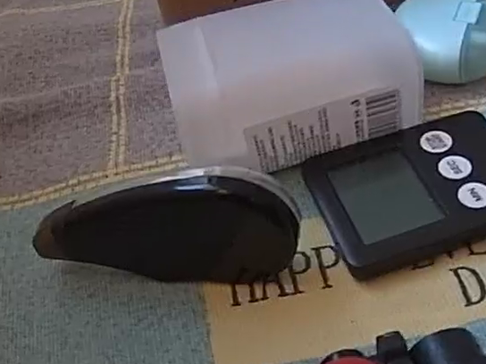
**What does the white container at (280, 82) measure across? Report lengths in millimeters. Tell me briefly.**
Maybe 81 mm.

